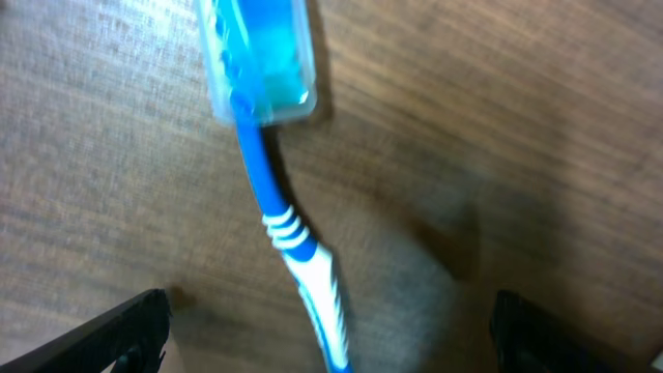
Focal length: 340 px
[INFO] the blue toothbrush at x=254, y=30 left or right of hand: left
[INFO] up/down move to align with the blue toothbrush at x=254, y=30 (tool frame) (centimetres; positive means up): 7.1
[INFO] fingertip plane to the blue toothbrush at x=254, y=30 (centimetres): 1.2
